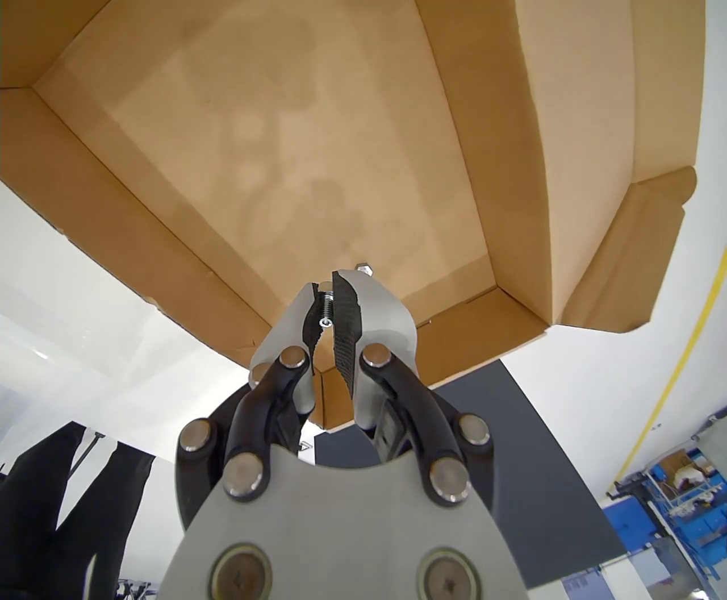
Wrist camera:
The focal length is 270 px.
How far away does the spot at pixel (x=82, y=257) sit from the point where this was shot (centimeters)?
19.5 centimeters

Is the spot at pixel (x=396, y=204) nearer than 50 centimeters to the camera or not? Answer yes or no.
Yes

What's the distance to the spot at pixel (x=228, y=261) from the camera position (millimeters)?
209 millimeters

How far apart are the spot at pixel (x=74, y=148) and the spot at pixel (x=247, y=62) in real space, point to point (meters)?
0.109 meters

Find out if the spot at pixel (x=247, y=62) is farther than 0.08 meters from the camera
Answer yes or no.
Yes

